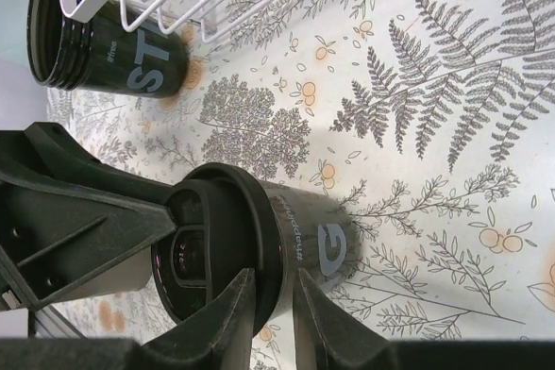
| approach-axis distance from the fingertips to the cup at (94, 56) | 19.8 centimeters |
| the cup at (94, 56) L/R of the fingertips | left |
